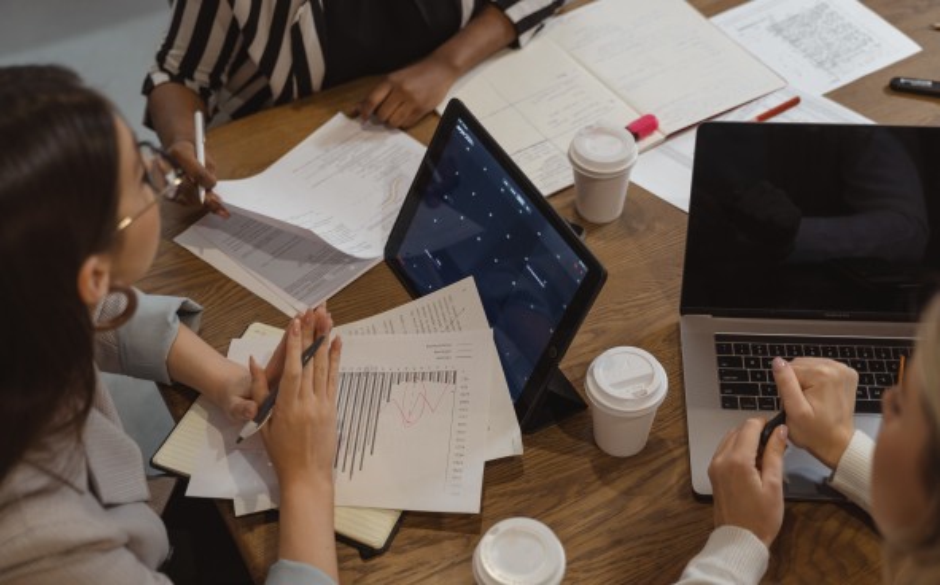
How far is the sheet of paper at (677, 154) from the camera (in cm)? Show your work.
Edge pixels: (646, 190), (835, 101)
Physical size parallel to the image plane ≈ 31.6 cm
Size in pixels = √((835 − 646)² + (190 − 101)²) = 209 px
Focal length ≈ 920 px
Distance from the camera = focal length × physical size ÷ size in pixels = 920 × 31.6 ÷ 209 = 139.1 cm
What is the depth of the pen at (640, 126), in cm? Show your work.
Edge pixels: (630, 134), (657, 117)
Physical size parallel to the image plane ≈ 4.7 cm
Size in pixels = √((657 − 630)² + (134 − 117)²) = 32 px
Distance from the camera = focal length × physical size ÷ size in pixels = 920 × 4.7 ÷ 32 = 135.1 cm
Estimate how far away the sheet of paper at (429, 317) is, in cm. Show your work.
Edge pixels: (436, 290), (500, 459)
Physical size parallel to the image plane ≈ 22.0 cm
Size in pixels = √((500 − 436)² + (459 − 290)²) = 181 px
Distance from the camera = focal length × physical size ÷ size in pixels = 920 × 22.0 ÷ 181 = 111.8 cm
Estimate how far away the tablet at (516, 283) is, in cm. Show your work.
Edge pixels: (405, 196), (583, 407)
Physical size parallel to the image plane ≈ 32.4 cm
Size in pixels = √((583 − 405)² + (407 − 196)²) = 276 px
Distance from the camera = focal length × physical size ÷ size in pixels = 920 × 32.4 ÷ 276 = 108.0 cm
